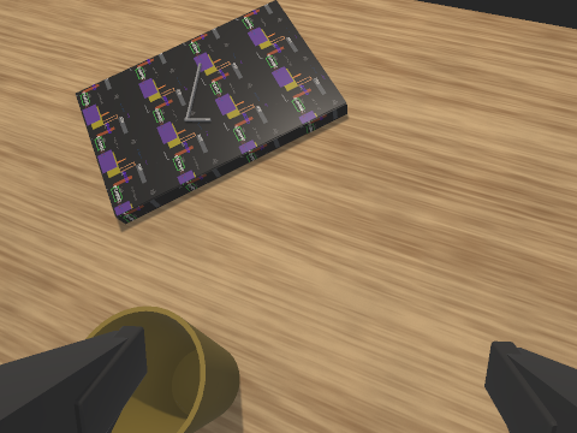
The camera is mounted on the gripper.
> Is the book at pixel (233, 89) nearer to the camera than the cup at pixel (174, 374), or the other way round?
the cup
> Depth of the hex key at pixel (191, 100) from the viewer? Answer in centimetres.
approx. 42.1 centimetres
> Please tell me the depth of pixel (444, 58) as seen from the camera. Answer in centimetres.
approx. 41.3 centimetres
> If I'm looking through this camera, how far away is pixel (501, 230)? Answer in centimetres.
approx. 33.7 centimetres
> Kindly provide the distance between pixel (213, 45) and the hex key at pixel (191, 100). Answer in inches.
approx. 3.0 inches
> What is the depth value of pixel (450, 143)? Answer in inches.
approx. 14.8 inches
